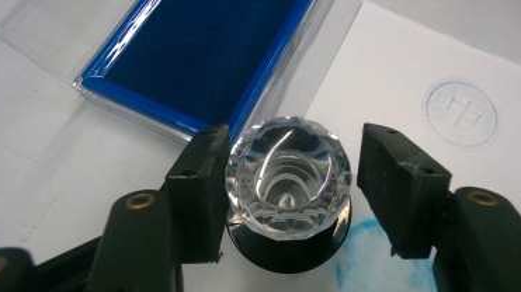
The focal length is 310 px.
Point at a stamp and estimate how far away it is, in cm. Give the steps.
Location: (459, 107)
Endpoints: (435, 88), (487, 139)
Size in pixels = sqrt((487 - 435)**2 + (139 - 88)**2) = 73 px
Actual size ~ 3.9 cm
Depth = focal length * actual size / size in pixels = 310 * 3.9 / 73 = 16.6 cm
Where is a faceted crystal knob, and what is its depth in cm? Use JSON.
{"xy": [278, 150], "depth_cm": 10.0}
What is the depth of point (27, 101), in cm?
16.0
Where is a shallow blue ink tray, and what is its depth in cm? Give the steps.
Location: (183, 66)
Endpoints: (84, 69), (275, 69)
Size in pixels = 275 - 84 = 191 px
Actual size ~ 9.4 cm
Depth = focal length * actual size / size in pixels = 310 * 9.4 / 191 = 15.3 cm
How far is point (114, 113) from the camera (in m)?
0.159
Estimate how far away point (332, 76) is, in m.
0.169
